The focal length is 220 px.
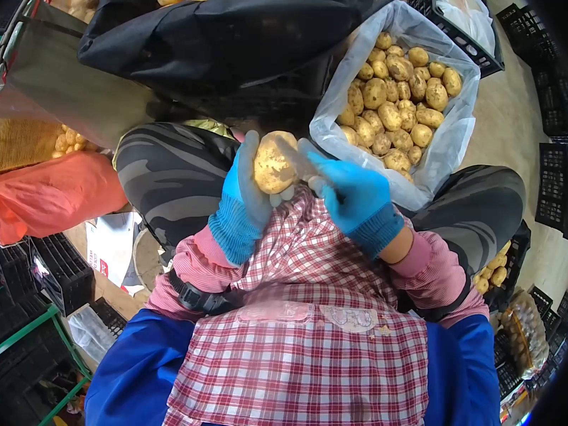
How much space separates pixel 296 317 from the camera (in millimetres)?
194

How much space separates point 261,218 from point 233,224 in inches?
1.52

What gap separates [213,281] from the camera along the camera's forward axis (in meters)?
0.281

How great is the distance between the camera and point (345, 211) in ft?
0.816

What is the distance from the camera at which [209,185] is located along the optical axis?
0.303 m

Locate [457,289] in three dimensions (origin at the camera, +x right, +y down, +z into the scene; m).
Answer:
(0.248, 0.106, 0.220)

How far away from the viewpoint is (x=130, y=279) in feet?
2.245

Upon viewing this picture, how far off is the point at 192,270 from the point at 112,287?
1.073 m

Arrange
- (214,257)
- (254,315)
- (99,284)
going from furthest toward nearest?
1. (99,284)
2. (214,257)
3. (254,315)

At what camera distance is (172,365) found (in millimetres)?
157

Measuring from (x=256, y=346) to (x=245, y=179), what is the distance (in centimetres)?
18.3

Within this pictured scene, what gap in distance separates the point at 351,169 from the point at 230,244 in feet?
0.570

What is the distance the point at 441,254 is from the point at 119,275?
4.101 ft

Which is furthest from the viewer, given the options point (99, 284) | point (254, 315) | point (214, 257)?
point (99, 284)

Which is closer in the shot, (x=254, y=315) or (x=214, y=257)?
(x=254, y=315)

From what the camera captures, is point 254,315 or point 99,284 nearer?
point 254,315

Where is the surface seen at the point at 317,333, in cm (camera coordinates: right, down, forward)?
(3.3, 11.0, 17.7)

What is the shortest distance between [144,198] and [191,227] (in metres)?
0.082

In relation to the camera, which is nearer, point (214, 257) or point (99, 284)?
point (214, 257)

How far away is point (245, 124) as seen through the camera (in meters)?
0.659

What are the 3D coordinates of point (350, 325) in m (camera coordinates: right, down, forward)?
(0.067, 0.109, 0.186)

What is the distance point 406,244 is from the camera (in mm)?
241

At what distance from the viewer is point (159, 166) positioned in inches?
9.96
